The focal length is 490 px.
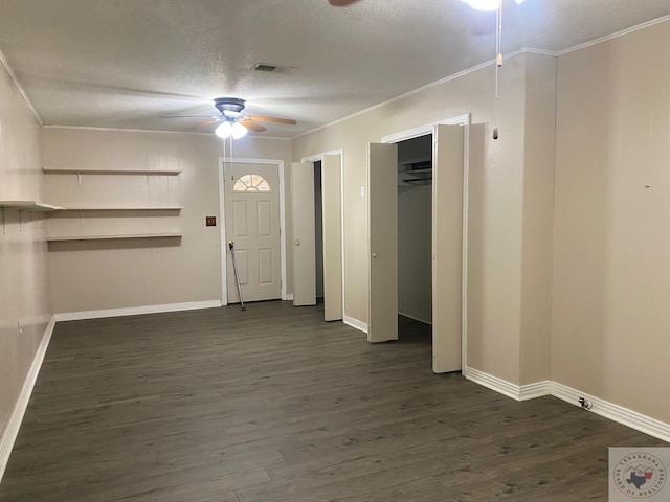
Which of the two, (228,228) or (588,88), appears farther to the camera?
(228,228)

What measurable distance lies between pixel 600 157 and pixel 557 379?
1.60 metres

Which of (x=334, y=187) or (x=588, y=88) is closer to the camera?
(x=588, y=88)

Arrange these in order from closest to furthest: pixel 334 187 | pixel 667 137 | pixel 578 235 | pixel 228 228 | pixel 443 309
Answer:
pixel 667 137 → pixel 578 235 → pixel 443 309 → pixel 334 187 → pixel 228 228

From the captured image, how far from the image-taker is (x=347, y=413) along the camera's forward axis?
133 inches

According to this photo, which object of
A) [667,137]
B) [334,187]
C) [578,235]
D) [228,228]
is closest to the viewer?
[667,137]

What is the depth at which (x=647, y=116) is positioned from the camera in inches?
115

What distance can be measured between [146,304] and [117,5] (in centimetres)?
485

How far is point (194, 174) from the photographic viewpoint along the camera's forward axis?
689 centimetres

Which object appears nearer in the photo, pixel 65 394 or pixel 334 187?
pixel 65 394

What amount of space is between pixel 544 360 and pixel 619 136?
163 cm

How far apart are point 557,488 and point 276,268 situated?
18.2 feet

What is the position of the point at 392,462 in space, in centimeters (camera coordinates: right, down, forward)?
(31, 117, 271)

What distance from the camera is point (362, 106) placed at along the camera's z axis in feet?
16.9

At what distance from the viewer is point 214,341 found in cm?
526

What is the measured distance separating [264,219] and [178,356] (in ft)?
10.1

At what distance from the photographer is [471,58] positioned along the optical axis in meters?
3.53

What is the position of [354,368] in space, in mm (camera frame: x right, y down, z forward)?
(168, 1024, 4285)

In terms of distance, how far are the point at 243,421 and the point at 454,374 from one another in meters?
1.81

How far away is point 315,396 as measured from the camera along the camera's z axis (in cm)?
367

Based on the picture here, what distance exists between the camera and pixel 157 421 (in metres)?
3.29

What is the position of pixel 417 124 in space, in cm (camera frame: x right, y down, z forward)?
(75, -116, 452)

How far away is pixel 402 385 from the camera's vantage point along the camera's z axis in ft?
12.7
